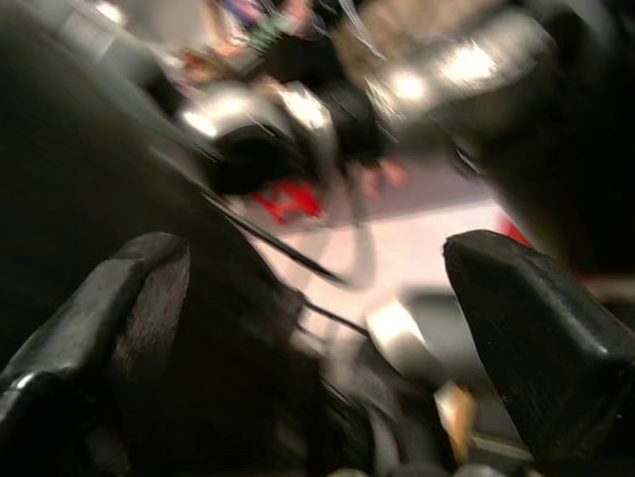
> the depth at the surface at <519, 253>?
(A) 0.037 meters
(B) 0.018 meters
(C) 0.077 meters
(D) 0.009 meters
C
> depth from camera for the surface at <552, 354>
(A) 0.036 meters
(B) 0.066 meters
B
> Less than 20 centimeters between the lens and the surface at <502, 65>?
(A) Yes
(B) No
B
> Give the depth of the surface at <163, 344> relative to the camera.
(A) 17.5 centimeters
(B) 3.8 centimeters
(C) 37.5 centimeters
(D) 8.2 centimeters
D
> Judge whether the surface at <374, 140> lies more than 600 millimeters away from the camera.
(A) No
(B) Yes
A
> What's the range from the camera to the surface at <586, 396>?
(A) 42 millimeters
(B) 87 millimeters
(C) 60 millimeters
C
